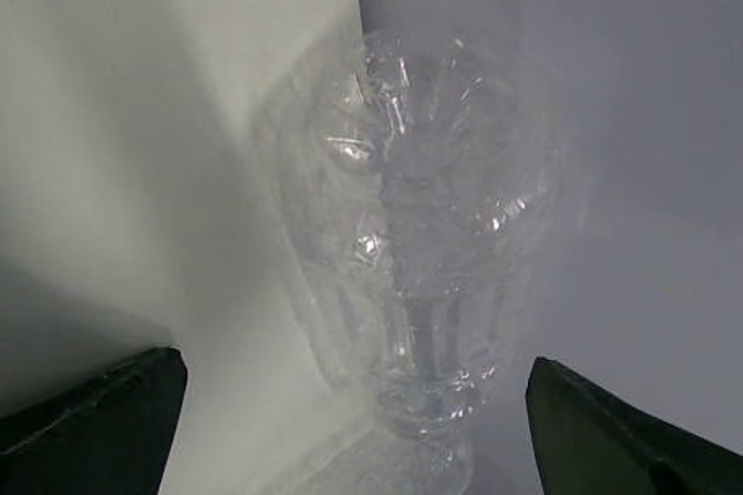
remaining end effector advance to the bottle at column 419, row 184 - 5.7 centimeters.
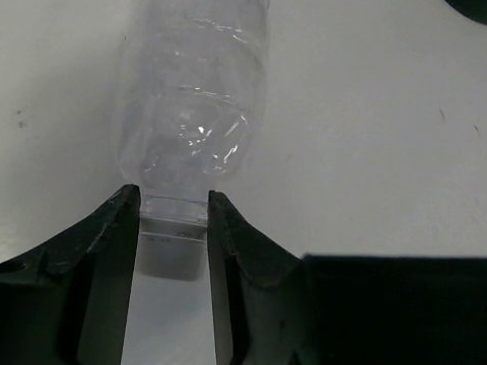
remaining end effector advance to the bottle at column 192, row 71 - 7.0 centimeters.
